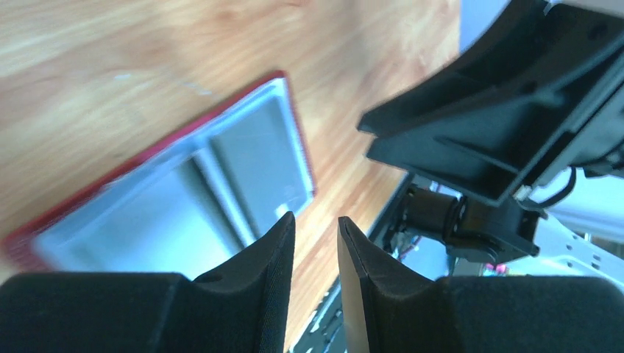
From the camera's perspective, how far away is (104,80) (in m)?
0.13

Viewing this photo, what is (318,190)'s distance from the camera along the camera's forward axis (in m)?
0.27

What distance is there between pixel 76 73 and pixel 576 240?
442 mm

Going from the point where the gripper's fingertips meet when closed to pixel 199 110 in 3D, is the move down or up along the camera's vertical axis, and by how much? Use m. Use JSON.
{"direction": "up", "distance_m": 0.054}

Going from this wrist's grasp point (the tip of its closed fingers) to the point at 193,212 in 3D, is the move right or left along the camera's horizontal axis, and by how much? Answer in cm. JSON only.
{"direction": "left", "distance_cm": 6.2}

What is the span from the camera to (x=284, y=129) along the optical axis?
0.20 metres

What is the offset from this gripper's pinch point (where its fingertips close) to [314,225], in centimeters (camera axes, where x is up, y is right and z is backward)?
(-2.1, -0.2, -12.7)

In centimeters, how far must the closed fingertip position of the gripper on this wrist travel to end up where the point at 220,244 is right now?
6.4

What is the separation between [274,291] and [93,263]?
0.10 m

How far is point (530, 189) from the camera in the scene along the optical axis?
0.594 ft

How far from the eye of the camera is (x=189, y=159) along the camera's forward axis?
0.501 feet

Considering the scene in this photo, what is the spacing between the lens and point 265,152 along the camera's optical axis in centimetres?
19.4

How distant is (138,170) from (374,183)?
0.851 ft

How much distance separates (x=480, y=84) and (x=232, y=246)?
6.96 inches

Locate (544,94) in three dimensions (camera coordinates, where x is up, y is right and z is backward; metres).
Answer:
(0.040, 0.107, -0.148)

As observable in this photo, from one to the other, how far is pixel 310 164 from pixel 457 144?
11.4 cm

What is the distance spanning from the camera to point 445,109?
0.17 meters

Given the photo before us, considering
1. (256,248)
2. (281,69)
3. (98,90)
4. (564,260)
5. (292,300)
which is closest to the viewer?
(256,248)

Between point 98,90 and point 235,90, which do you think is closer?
point 98,90

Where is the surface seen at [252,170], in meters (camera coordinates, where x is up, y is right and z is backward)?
(0.005, -0.039, -0.189)

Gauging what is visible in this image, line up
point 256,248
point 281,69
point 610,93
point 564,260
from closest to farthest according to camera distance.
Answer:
point 256,248 < point 610,93 < point 281,69 < point 564,260

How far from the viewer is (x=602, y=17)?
0.14m

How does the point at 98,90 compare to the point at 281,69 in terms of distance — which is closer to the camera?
the point at 98,90

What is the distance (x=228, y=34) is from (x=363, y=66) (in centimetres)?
14.8

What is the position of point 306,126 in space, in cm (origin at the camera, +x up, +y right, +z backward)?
(4.0, -0.8, -23.7)

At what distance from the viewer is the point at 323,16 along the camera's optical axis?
0.22 metres
